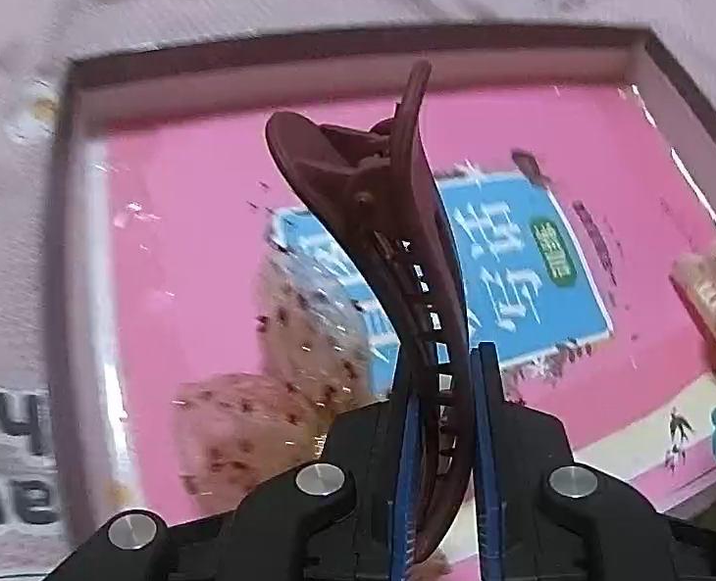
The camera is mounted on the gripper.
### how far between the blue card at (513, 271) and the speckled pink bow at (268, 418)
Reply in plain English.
The vector from the blue card at (513, 271) to the speckled pink bow at (268, 418) has a length of 12 cm.

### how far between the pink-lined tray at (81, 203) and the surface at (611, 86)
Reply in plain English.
Going straight from the pink-lined tray at (81, 203) to the surface at (611, 86) covers 28 cm.

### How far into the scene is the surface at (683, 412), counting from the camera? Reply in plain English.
From where the picture was taken, the surface at (683, 412) is about 22 cm away.

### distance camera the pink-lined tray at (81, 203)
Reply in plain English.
The pink-lined tray at (81, 203) has a depth from the camera of 22 cm.

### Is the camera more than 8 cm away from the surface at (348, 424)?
Yes

